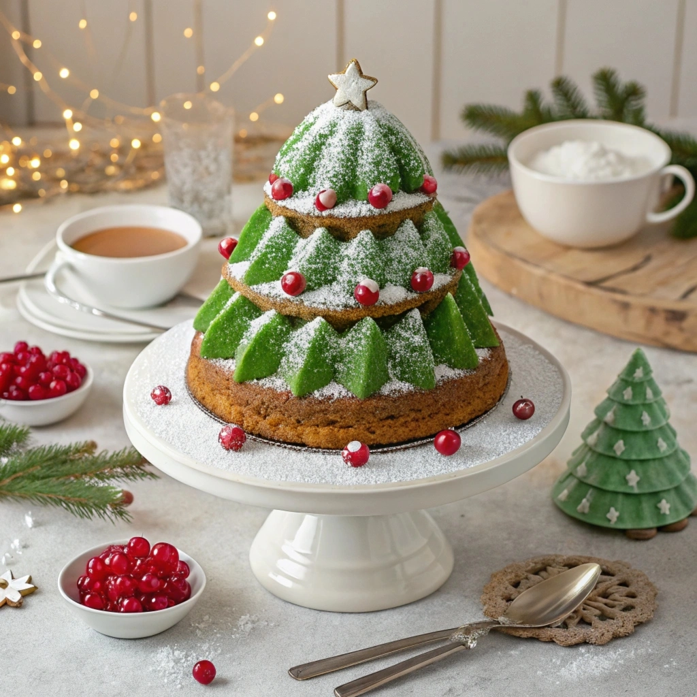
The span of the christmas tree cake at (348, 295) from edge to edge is 214 millimetres.
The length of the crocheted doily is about 102 millimetres.
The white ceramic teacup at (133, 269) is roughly 110 millimetres across.
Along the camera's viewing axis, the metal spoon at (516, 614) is 878 millimetres out.
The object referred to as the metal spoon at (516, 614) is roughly 185 millimetres long.
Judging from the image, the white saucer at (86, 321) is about 137 millimetres long.
